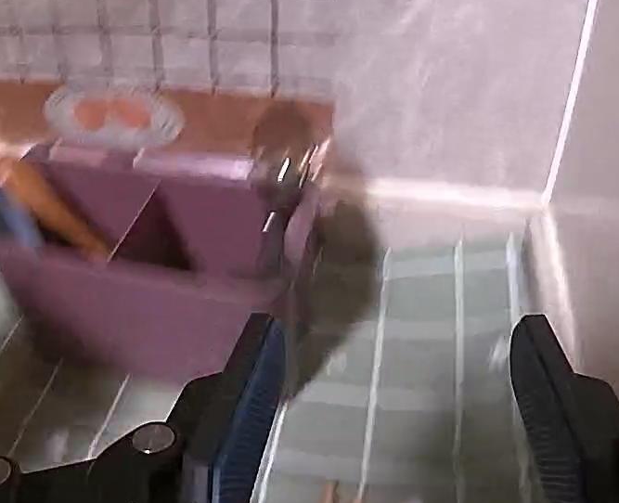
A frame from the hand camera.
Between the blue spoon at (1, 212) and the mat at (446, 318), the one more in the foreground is the blue spoon.
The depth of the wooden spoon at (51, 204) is 31.9 cm.
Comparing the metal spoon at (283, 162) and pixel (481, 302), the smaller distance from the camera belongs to the metal spoon at (283, 162).
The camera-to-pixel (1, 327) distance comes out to 35.9 cm.
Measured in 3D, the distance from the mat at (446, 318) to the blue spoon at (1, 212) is 27.4 cm.
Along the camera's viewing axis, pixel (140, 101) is 37.7 cm out.
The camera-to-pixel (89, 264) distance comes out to 26.2 cm.
